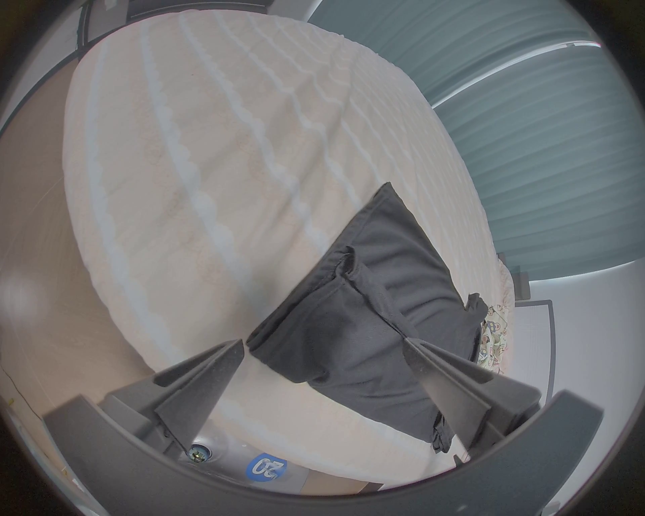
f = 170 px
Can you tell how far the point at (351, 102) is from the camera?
about 9.7 inches
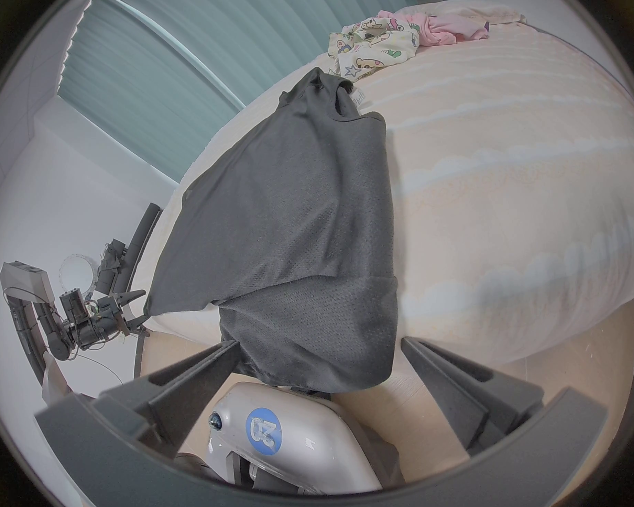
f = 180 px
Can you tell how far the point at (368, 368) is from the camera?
about 3.2 inches
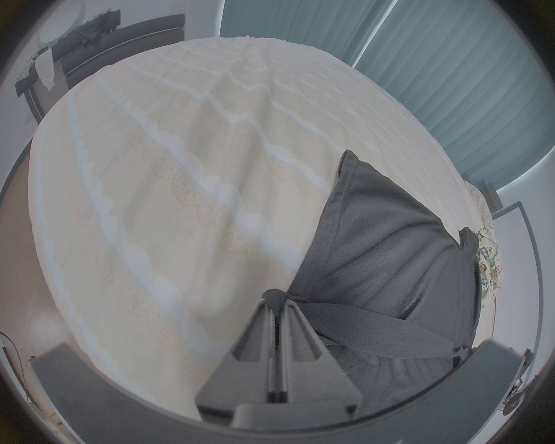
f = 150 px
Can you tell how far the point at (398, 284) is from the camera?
about 4.7 inches
